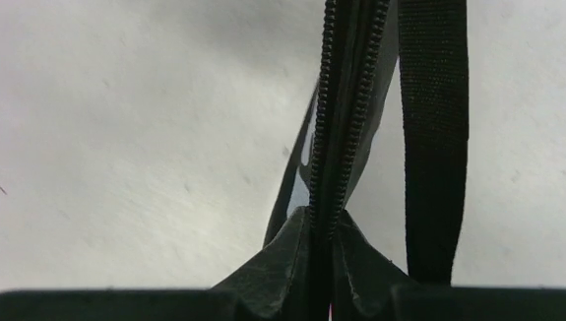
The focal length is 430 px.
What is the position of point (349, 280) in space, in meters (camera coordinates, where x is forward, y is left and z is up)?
(0.082, -0.013, -0.023)

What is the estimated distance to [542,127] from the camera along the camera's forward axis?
271 millimetres

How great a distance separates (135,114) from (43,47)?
0.231ft

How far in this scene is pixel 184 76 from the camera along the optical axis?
11.12 inches

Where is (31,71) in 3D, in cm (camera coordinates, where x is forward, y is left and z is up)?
(28.7, 15.8, 5.6)

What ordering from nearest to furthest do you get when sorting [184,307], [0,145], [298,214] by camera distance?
[184,307] < [298,214] < [0,145]

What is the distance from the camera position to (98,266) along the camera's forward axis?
293 millimetres

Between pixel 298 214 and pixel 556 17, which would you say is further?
pixel 556 17

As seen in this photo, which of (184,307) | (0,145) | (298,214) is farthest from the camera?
(0,145)

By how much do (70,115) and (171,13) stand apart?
9.2 cm

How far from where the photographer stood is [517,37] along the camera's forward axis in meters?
0.27

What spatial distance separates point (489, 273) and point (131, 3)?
0.971 ft

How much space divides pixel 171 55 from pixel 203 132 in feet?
0.17

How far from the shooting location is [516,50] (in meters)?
0.27

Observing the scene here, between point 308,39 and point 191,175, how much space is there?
4.58 inches

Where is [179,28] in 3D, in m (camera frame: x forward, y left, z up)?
(0.281, 0.065, 0.084)

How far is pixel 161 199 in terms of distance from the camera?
0.945 ft

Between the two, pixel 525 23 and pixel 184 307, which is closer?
pixel 184 307

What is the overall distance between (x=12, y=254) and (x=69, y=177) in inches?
2.51

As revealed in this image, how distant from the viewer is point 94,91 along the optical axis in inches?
11.27

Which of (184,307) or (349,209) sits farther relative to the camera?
(349,209)

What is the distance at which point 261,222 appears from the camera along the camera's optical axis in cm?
28.5

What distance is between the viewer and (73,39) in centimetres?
28.5
